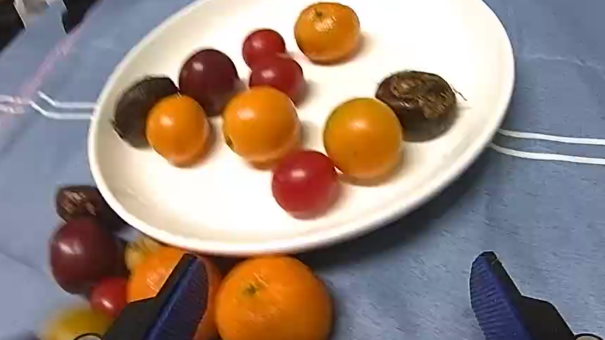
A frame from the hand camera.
1. Estimate the red tomato at (x=304, y=179)'s real width, not how big it looks in the image. Measure in centimeters. Round it.
3cm
2. What's the distance to the white plate at (x=422, y=21) from the camera position? Measure in centimeters. Round it.
28cm
3. For the fruit-filled plate at (x=187, y=167) and the orange at (x=273, y=307), whose distance to the camera is larger?
the fruit-filled plate
4. what depth is the red tomato at (x=304, y=179) at
Measure in centimeters. Round it.
19cm
